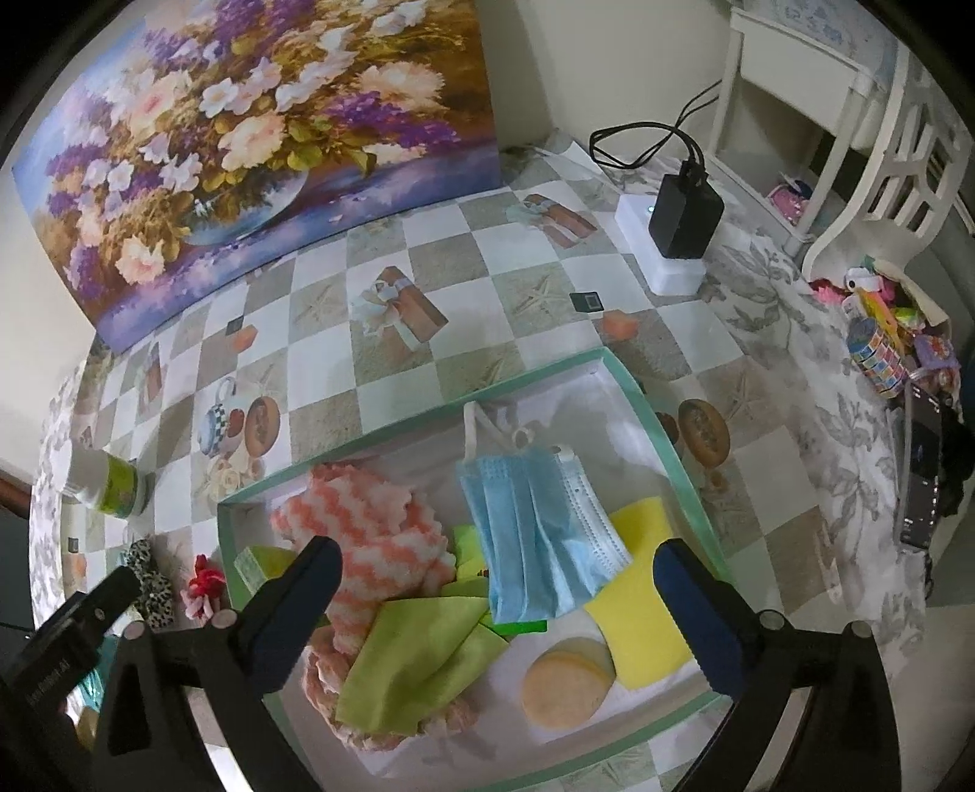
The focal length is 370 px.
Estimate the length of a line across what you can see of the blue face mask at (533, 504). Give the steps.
Actual span ≈ 6.3 cm
Opposite edges: (474, 519), (592, 491)
Apparent span = √((592 − 474)² + (519 − 491)²) = 121 px
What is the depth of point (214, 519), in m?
0.236
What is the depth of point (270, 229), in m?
0.312
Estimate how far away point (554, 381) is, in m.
0.242
